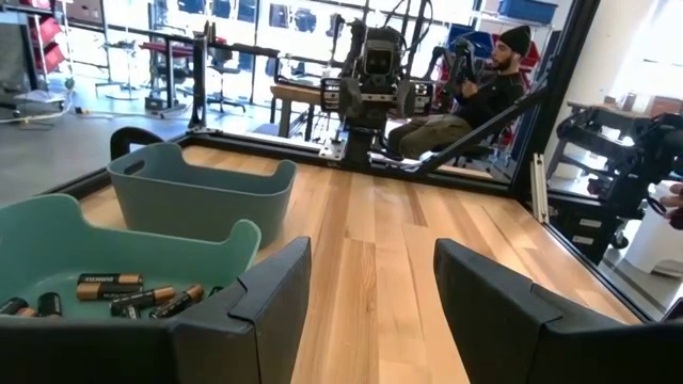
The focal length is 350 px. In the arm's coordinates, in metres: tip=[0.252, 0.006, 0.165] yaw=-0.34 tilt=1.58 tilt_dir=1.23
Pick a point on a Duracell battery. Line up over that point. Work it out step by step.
Duracell battery: at (91, 291)
Spot straight below the gripper: below the picture
Offset right in the picture: about -0.209 m
Offset up in the picture: about 0.154 m
Picture right, in the arm's axes = (cos(yaw), sin(yaw)) = (cos(-0.34), sin(-0.34)) = (0.943, -0.333)
Picture up, in the arm's axes = (-sin(yaw), cos(yaw)) = (0.333, 0.943)
Move = offset right * picture right + offset up * picture up = -0.209 * (0.943, -0.333) + 0.154 * (0.333, 0.943) = (-0.146, 0.215) m
Goal = tip + move = (0.252, 0.006) + (-0.146, 0.215) = (0.106, 0.221) m
Distance to move = sqrt((-0.146)^2 + 0.215^2) = 0.260 m
Lined up already (within 0.02 m)? 0.260 >= 0.02, so no
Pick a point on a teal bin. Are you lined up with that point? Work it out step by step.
Teal bin: at (184, 201)
Spot straight below the gripper: below the picture
Offset right in the picture: about -0.172 m
Offset up in the picture: about 0.254 m
Picture right, in the arm's axes = (cos(yaw), sin(yaw)) = (cos(-0.34), sin(-0.34)) = (0.943, -0.333)
Picture up, in the arm's axes = (-sin(yaw), cos(yaw)) = (0.333, 0.943)
Move = offset right * picture right + offset up * picture up = -0.172 * (0.943, -0.333) + 0.254 * (0.333, 0.943) = (-0.078, 0.297) m
Goal = tip + move = (0.252, 0.006) + (-0.078, 0.297) = (0.174, 0.303) m
Distance to move = sqrt((-0.078)^2 + 0.297^2) = 0.307 m
Lined up (within 0.02 m)? 0.307 >= 0.02, so no
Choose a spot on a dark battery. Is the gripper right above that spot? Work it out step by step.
Dark battery: at (48, 300)
Spot straight below the gripper: below the picture
Offset right in the picture: about -0.229 m
Offset up in the picture: about 0.134 m
Picture right, in the arm's axes = (cos(yaw), sin(yaw)) = (cos(-0.34), sin(-0.34)) = (0.943, -0.333)
Picture up, in the arm's axes = (-sin(yaw), cos(yaw)) = (0.333, 0.943)
Move = offset right * picture right + offset up * picture up = -0.229 * (0.943, -0.333) + 0.134 * (0.333, 0.943) = (-0.171, 0.203) m
Goal = tip + move = (0.252, 0.006) + (-0.171, 0.203) = (0.081, 0.209) m
Distance to move = sqrt((-0.171)^2 + 0.203^2) = 0.265 m
Lined up (within 0.02 m)? 0.265 >= 0.02, so no
